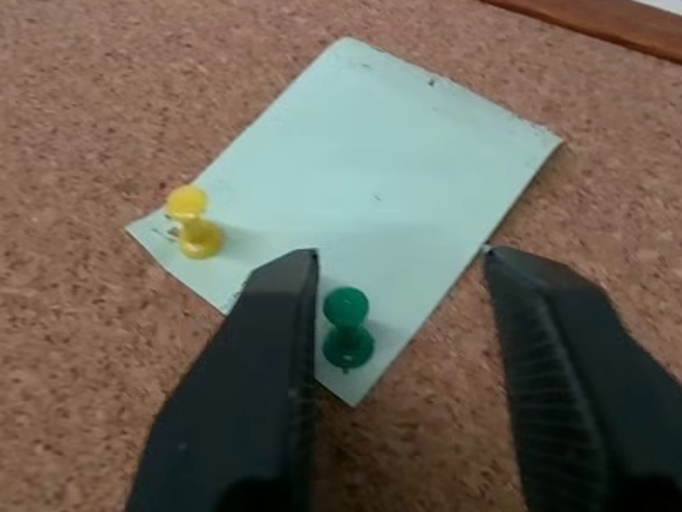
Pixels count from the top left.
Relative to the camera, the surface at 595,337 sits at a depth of 7.4 cm.
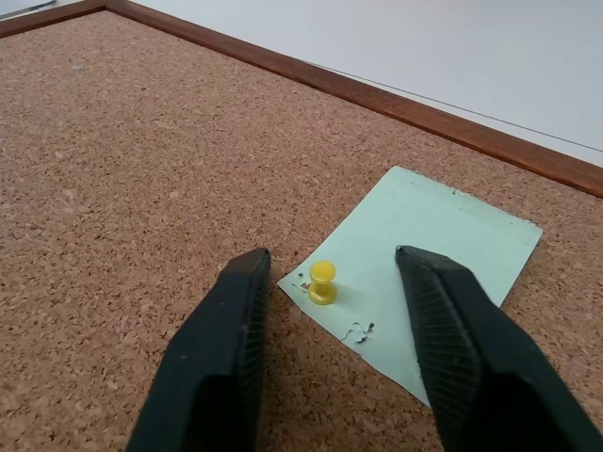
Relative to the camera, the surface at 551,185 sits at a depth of 14.1 cm.
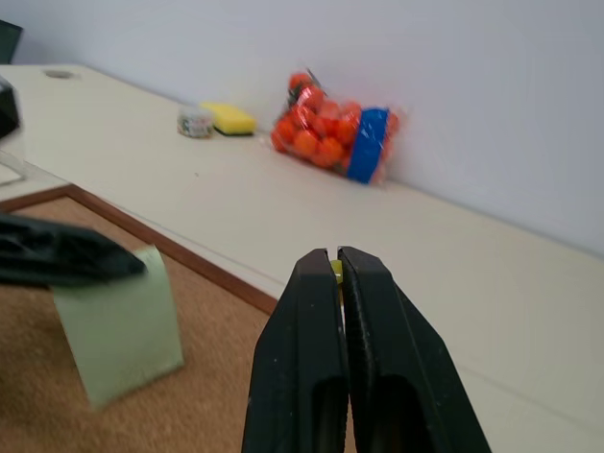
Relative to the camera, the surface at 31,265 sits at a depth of 15.1 cm.
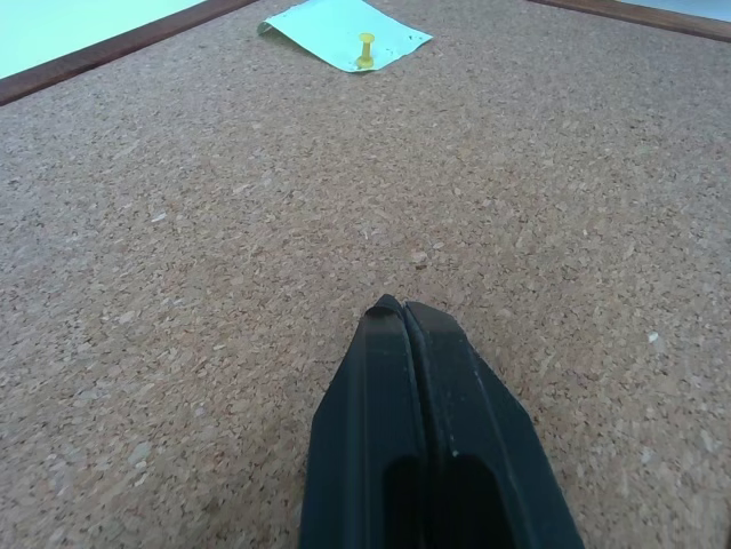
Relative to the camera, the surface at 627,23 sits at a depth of 21.7 cm.
